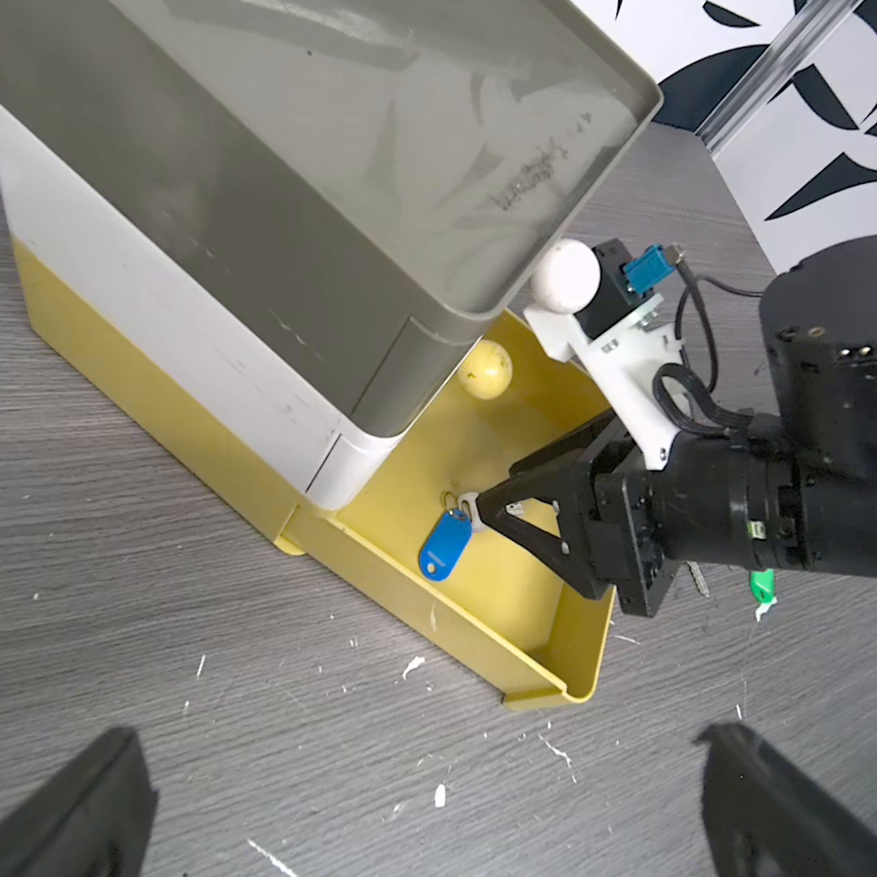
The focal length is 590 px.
> With 100 millimetres more along my pointing direction, would I still be short of the blue tag near 442,548?
[A] No [B] Yes
[B] Yes
> Fingertips to the white knob, what's the distance?
[A] 210 millimetres [B] 303 millimetres
[A] 210 millimetres
> Is the blue tag near 442,548 positioned to the left or right of the gripper in this frame?
[A] left [B] right
[B] right
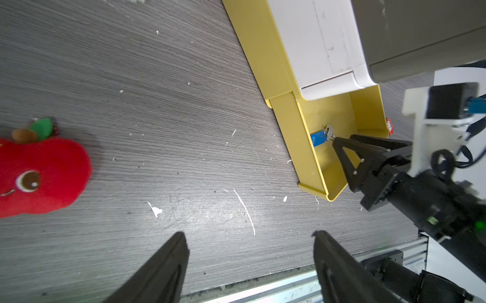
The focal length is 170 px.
> With 70 millimetres more along my pointing direction, would I still be short of the red plush?
[A] Yes [B] No
[B] No
> Is the red plush positioned to the left or right of the gripper in this frame?
[A] right [B] left
[B] left
